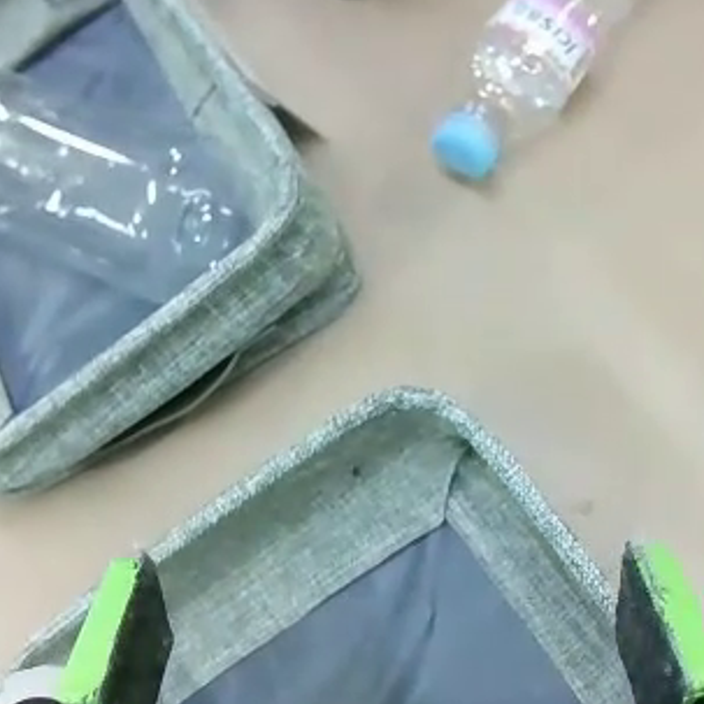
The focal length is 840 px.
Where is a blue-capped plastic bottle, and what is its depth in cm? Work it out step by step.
Location: (540, 42)
Edges: (489, 20), (579, 83)
Apparent span = √((579 − 489)² + (83 − 20)²) = 110 px
Actual span ≈ 5.4 cm
Depth = focal length × actual span ÷ apparent span = 840 × 5.4 ÷ 110 = 41.2 cm
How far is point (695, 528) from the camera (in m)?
0.352
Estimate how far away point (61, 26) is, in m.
0.479
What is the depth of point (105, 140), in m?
0.431
